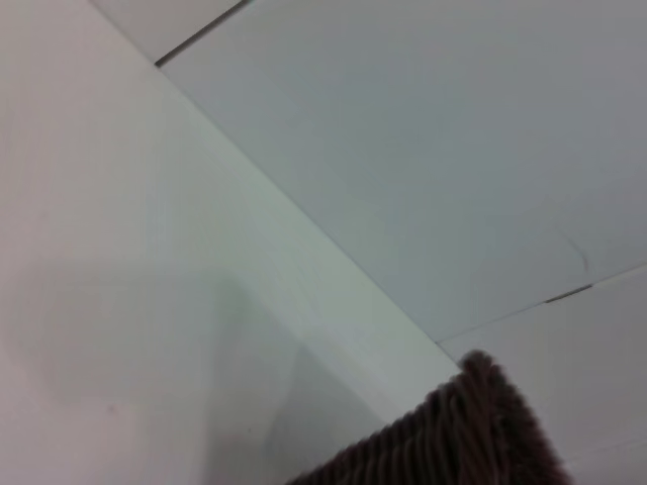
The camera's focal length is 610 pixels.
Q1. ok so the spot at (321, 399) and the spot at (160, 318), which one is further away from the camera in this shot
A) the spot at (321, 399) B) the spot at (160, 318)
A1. A

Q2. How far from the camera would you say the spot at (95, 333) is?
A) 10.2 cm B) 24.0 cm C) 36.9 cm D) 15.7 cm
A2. B

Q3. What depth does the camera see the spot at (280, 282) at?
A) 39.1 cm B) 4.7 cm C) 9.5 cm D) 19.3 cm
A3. A

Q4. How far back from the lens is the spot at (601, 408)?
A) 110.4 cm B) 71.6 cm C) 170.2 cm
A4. B

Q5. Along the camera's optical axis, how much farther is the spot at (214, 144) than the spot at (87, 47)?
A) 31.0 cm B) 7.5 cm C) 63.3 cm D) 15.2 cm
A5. B

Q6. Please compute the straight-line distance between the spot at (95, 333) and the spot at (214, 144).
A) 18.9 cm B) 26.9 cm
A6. A

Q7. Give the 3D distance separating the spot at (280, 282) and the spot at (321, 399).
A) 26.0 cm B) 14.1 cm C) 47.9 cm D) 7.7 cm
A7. D

